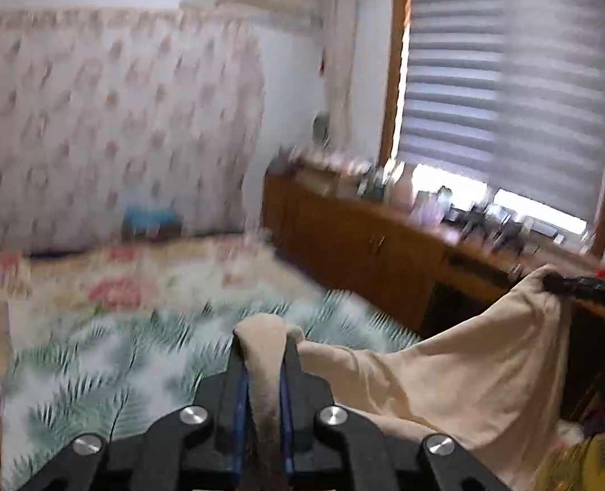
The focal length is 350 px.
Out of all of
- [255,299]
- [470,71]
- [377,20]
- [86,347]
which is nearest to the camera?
[86,347]

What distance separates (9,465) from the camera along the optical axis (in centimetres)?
22.0

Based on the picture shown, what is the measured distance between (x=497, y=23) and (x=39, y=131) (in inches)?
105.74

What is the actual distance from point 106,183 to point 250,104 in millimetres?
1113

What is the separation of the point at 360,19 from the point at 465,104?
1016 millimetres

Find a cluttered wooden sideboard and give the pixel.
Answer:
(371, 244)

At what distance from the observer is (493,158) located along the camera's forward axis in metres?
1.675

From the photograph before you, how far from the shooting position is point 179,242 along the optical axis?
158.7 centimetres

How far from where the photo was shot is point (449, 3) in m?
1.622

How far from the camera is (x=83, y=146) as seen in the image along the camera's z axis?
67.28 inches

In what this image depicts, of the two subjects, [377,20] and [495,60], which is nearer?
[495,60]

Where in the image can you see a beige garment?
[465, 368]

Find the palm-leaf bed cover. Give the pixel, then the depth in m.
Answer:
(99, 368), 0.416 m

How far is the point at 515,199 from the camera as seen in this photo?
63.41 inches

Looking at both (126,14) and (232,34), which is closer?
(126,14)

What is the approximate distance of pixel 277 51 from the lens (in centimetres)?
224.7

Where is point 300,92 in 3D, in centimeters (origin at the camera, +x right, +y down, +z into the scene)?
(0.6, -117.5, 249.2)

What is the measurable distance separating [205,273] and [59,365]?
3.263ft

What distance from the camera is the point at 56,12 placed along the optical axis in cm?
127.9

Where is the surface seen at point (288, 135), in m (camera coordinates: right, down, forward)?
(-0.094, -0.845, 2.561)
